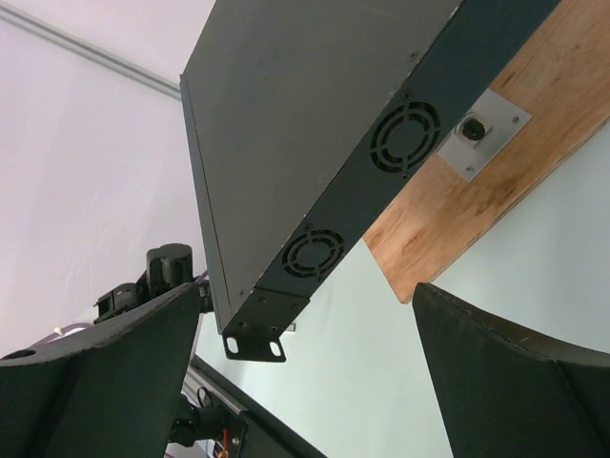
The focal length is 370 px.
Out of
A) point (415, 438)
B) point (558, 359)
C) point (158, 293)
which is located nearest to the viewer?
point (558, 359)

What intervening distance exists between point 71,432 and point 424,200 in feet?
1.585

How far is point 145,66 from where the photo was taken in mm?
919

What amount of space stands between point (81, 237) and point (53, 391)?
0.954 m

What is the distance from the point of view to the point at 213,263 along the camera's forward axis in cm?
26.5

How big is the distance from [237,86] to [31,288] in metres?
0.795

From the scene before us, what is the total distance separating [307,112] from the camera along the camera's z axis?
21.4 cm

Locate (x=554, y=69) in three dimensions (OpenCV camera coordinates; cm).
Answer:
(26.9, -17.8, 40.6)

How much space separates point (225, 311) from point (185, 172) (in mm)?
873

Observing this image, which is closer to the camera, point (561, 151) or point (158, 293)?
point (561, 151)

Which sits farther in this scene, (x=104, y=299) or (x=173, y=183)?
(x=173, y=183)

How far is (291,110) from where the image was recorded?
230 millimetres

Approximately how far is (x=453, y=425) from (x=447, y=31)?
0.143 metres

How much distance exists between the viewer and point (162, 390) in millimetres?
113

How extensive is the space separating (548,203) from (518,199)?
0.096ft

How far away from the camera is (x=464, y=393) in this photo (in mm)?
104

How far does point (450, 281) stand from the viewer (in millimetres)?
452

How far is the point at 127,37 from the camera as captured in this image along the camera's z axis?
829 mm

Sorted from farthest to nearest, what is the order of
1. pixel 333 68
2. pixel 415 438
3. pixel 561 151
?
1. pixel 415 438
2. pixel 561 151
3. pixel 333 68

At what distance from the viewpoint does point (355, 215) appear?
0.199 m

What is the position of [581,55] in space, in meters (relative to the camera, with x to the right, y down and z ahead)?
(0.285, -0.183, 0.386)

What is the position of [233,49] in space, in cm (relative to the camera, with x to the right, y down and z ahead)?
(-7.3, -17.6, 35.9)

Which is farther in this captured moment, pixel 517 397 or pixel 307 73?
pixel 307 73
